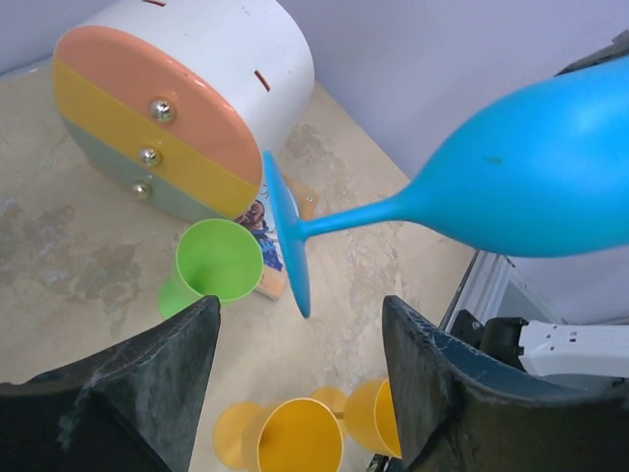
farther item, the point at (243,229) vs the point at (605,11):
the point at (605,11)
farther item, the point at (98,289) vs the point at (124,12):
the point at (98,289)
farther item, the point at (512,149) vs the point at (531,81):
the point at (531,81)
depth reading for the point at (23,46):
513mm
